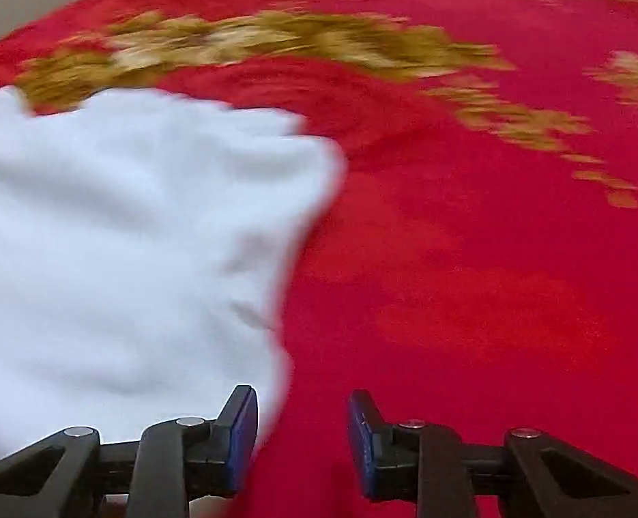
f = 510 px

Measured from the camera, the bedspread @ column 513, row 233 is 0.290m away.
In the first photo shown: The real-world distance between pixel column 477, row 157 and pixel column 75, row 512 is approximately 0.341m.
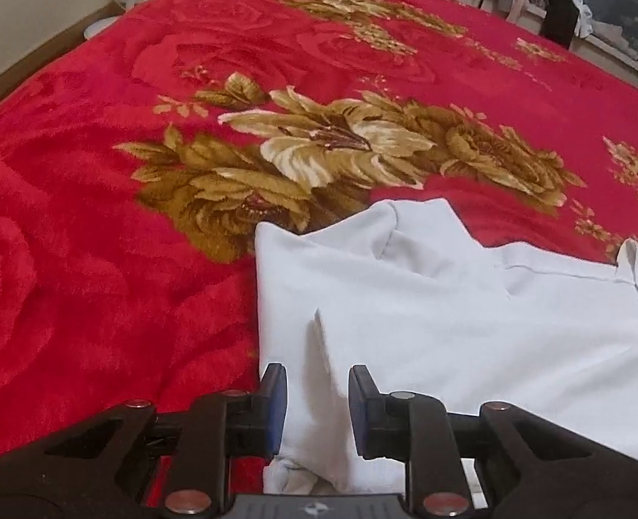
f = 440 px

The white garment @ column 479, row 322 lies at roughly 0.251m from the camera.
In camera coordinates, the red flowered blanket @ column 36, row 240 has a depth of 0.239m.
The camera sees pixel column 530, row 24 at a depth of 1.560m.
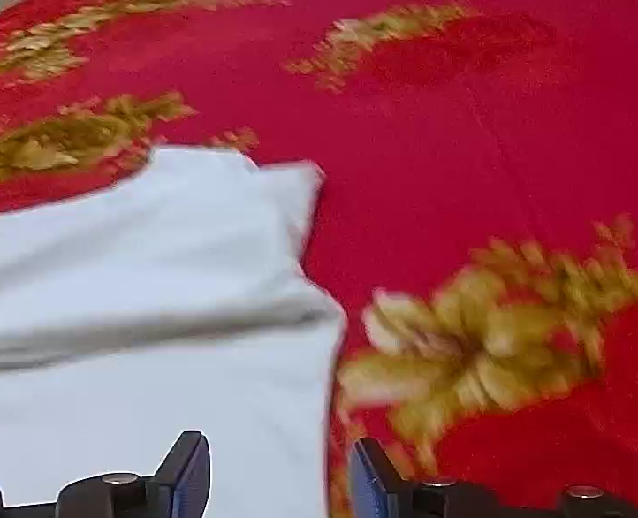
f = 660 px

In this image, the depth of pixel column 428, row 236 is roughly 0.450m.
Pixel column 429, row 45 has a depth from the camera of 0.761m.
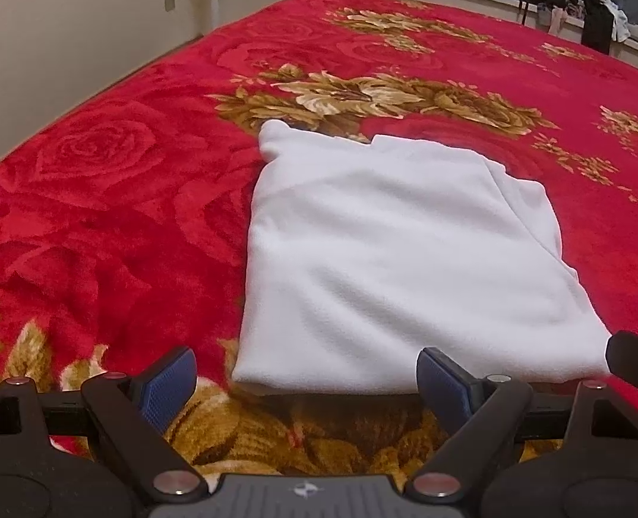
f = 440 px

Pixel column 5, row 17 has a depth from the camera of 0.943m.
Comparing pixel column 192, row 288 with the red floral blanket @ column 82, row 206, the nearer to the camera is pixel column 192, row 288.
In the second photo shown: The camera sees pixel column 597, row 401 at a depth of 0.231m.
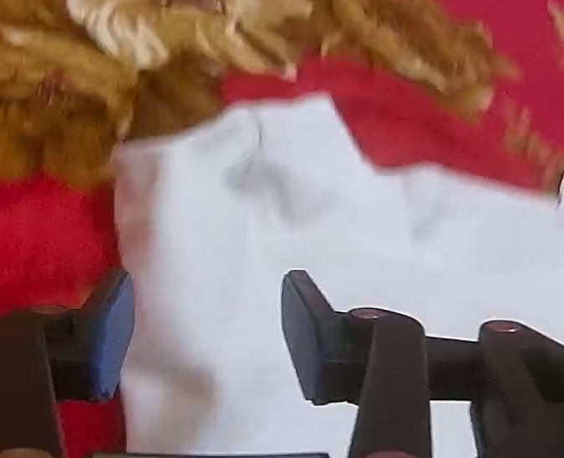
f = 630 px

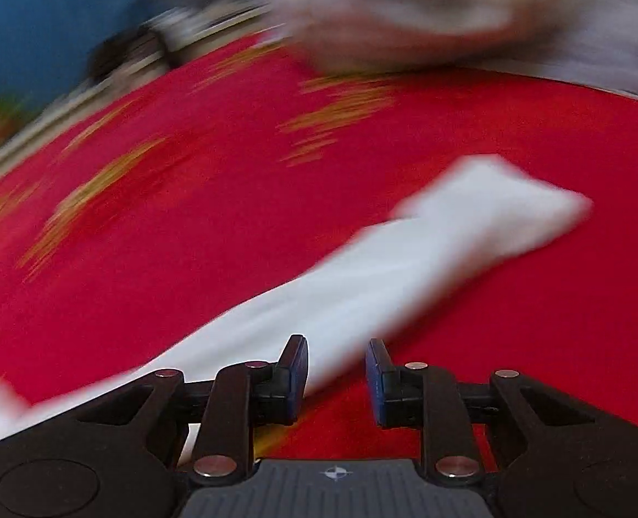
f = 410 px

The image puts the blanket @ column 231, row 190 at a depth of 0.418m.
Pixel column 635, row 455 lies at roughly 0.048m from the camera.
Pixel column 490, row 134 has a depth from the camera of 0.353m.
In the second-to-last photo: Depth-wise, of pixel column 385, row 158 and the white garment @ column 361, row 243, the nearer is the white garment @ column 361, row 243.
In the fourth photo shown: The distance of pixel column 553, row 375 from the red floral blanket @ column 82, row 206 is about 0.393m.
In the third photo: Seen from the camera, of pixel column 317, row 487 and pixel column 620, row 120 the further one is pixel column 620, row 120.
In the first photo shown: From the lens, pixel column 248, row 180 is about 0.261m away.
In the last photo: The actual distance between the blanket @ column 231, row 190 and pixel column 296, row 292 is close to 0.213m.
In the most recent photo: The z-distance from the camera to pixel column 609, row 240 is 0.210m.
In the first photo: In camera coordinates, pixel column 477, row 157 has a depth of 0.349m.
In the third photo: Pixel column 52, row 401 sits 0.359m from the camera.
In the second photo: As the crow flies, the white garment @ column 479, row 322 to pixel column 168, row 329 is 0.179m.
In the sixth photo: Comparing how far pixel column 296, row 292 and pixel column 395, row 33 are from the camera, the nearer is pixel column 296, row 292.
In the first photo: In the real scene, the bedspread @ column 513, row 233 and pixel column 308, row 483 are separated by 0.192m, point to point.
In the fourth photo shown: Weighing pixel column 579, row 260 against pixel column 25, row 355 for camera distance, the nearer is pixel column 25, row 355.
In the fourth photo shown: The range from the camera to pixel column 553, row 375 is 0.244m.
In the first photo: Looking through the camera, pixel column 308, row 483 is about 0.178m away.
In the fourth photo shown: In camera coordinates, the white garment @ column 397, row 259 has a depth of 0.272m.
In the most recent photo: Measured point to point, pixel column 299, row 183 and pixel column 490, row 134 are 0.189m apart.
